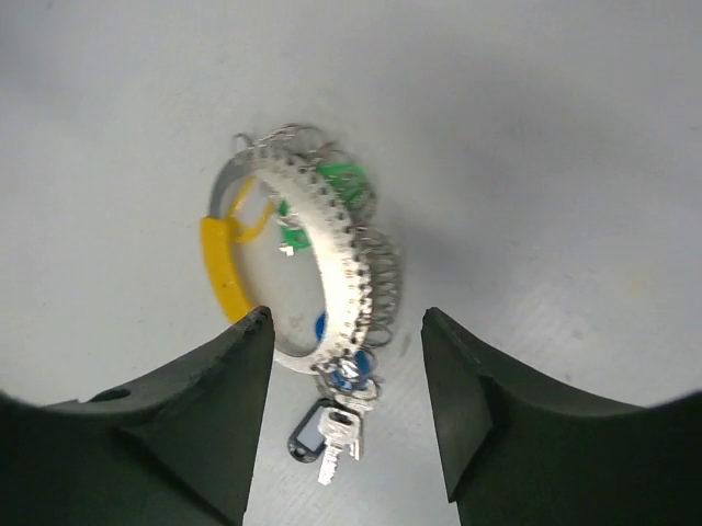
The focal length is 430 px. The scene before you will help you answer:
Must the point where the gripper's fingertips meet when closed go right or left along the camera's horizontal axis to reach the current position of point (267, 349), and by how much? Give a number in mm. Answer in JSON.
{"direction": "left", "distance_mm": 25}

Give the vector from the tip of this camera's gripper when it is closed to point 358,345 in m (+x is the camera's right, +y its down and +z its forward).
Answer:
(0.005, 0.029, 0.099)

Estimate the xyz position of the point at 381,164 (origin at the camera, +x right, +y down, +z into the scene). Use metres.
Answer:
(0.016, -0.056, 0.235)

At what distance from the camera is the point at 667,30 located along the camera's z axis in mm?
194

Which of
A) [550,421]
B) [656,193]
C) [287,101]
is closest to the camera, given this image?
[550,421]

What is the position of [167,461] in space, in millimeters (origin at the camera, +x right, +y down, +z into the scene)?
(-28, 29, 63)

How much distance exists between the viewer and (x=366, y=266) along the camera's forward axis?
238mm

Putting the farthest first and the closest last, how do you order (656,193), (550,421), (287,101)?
(287,101) > (656,193) > (550,421)

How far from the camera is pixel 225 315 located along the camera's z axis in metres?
0.272

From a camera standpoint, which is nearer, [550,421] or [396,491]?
[550,421]

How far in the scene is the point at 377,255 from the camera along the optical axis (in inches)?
9.50

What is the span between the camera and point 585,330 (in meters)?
0.217

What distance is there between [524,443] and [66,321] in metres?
0.342

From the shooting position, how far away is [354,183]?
0.240 meters

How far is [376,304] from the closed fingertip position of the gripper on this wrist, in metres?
0.097

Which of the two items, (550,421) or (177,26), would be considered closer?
(550,421)

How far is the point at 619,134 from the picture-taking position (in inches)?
8.01

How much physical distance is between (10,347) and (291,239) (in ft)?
0.837

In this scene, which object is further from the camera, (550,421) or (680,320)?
(680,320)

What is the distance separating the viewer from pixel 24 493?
4.1cm

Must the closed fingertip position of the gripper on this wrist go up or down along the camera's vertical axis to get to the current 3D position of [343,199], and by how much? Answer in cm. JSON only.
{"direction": "up", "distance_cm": 5.5}

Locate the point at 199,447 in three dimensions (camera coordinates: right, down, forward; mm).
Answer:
(-28, 33, 77)

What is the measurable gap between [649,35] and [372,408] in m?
0.236

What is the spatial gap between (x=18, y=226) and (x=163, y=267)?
0.131 metres

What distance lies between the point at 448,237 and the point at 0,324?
34.5 cm

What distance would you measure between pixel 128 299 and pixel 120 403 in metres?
0.256

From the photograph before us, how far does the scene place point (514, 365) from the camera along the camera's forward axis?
0.094 metres
